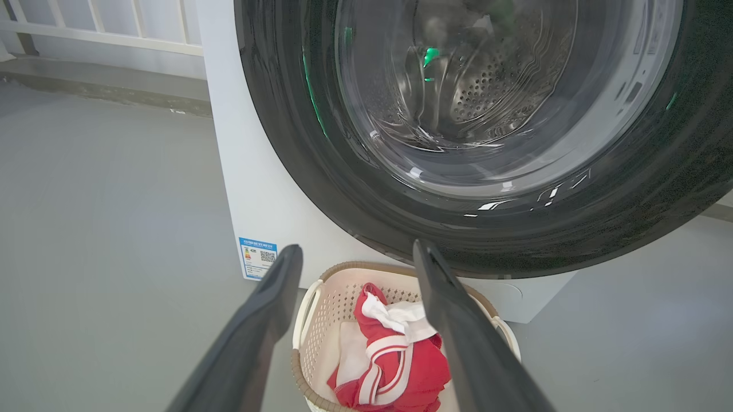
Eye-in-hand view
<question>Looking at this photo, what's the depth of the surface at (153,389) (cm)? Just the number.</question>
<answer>38.1</answer>
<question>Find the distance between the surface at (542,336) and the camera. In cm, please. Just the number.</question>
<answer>54.3</answer>
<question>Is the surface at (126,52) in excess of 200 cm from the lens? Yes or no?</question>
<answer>no</answer>
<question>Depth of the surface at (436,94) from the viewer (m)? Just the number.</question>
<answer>0.336</answer>
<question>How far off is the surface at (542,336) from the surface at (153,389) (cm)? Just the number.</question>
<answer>67.6</answer>
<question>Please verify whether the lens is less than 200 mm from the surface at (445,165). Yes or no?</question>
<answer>no</answer>
